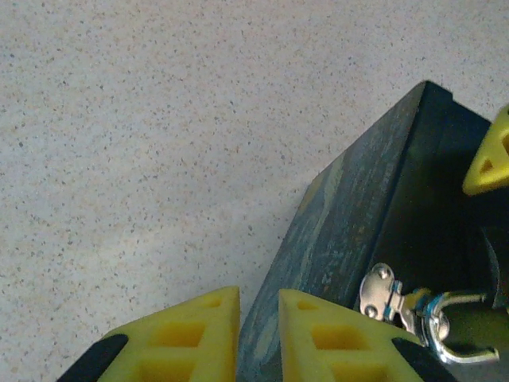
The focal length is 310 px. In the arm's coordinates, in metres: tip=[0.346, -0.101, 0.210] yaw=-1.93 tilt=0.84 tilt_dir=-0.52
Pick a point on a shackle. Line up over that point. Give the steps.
Shackle: at (453, 335)
Going straight down, the gripper lands at: (219, 305)
Offset right in the image ≈ 0.080 m
Offset up in the image ≈ -0.011 m
Image right, in the arm's axes = (cos(yaw), sin(yaw)) = (cos(-1.93), sin(-1.93)) = (-0.352, -0.936)
Image up, in the arm's axes = (-sin(yaw), cos(yaw)) = (0.936, -0.352)
Move = offset right × image right + offset up × image up = 0.080 × (-0.352, -0.936) + (-0.011) × (0.936, -0.352) = (-0.038, -0.071) m
New position = tip + move = (0.346, -0.101) + (-0.038, -0.071) = (0.308, -0.172) m
Length of the move = √((-0.038)² + (-0.071)²) = 0.081 m
Lined up before the move (within 0.02 m)? 0.081 ≥ 0.02, so no
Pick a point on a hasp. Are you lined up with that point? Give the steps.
Hasp: at (382, 290)
Going straight down, the gripper lands at: (219, 305)
Offset right in the image ≈ 0.052 m
Offset up in the image ≈ 0.006 m
Image right, in the arm's axes = (cos(yaw), sin(yaw)) = (cos(-1.93), sin(-1.93)) = (-0.352, -0.936)
Image up, in the arm's axes = (-sin(yaw), cos(yaw)) = (0.936, -0.352)
Move = offset right × image right + offset up × image up = 0.052 × (-0.352, -0.936) + 0.006 × (0.936, -0.352) = (-0.013, -0.051) m
New position = tip + move = (0.346, -0.101) + (-0.013, -0.051) = (0.333, -0.152) m
Length of the move = √((-0.013)² + (-0.051)²) = 0.053 m
Lined up (within 0.02 m)? 0.053 ≥ 0.02, so no
